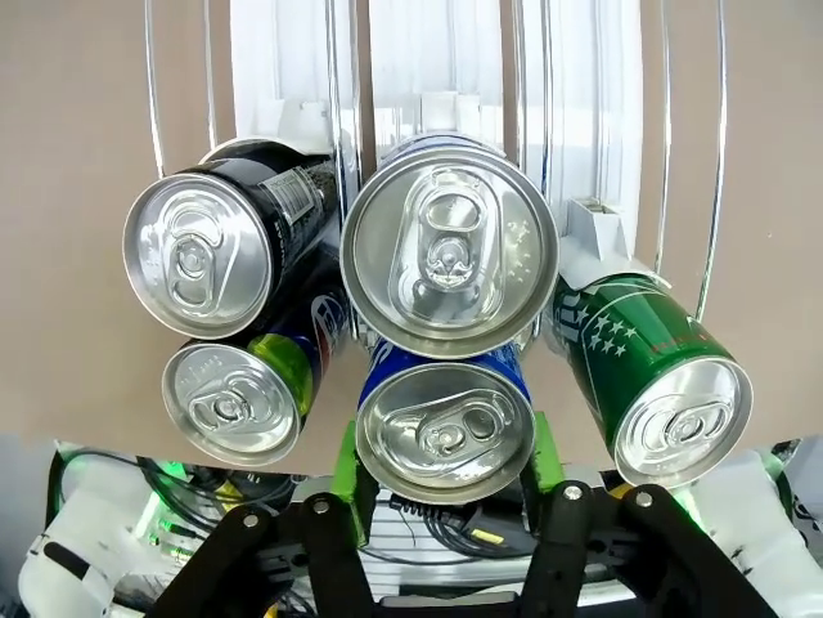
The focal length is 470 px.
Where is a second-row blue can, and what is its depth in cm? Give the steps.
Location: (444, 428)
Opposite edges: (356, 420), (532, 426)
Size in the image = sqrt((532 - 356)^2 + (426 - 420)^2) = 176 px
True size: about 4.9 cm
Depth = focal length * true size / size in the image = 470 * 4.9 / 176 = 13.1 cm
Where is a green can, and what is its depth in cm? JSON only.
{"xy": [666, 392], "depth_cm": 11.9}
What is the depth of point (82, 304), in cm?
27.8
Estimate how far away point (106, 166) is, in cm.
23.7
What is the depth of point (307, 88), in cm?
21.3
